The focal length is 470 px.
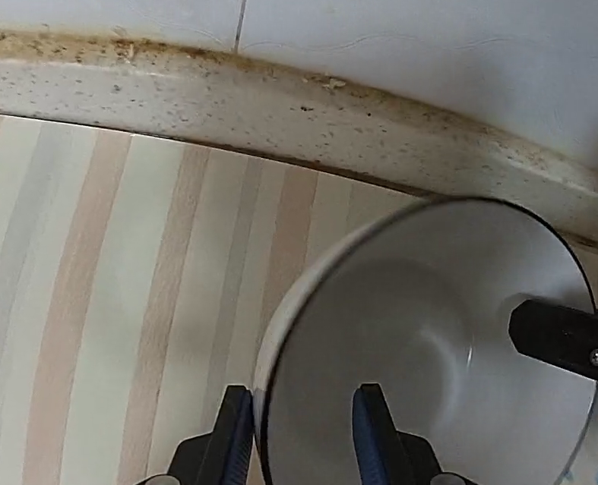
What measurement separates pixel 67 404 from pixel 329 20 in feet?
0.57

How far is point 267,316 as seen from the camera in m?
0.18

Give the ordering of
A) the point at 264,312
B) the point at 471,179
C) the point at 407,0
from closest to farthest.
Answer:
the point at 407,0 < the point at 264,312 < the point at 471,179

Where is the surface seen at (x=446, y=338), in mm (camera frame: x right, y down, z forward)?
(48, 31, 145)

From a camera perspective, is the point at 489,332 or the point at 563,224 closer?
the point at 489,332

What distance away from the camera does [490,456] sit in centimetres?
13.9

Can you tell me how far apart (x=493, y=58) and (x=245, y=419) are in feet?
0.50

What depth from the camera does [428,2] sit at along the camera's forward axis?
13.9 centimetres

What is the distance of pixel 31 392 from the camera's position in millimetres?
152

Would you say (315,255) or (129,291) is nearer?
(129,291)

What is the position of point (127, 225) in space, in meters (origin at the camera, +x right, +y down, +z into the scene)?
(-0.069, -0.007, 0.180)

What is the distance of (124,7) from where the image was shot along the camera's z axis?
0.505 ft

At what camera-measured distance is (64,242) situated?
6.76 inches

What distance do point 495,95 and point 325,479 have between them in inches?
6.35

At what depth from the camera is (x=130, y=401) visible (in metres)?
0.16

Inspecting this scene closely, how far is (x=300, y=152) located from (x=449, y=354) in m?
0.11

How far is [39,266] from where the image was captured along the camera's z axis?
0.546ft
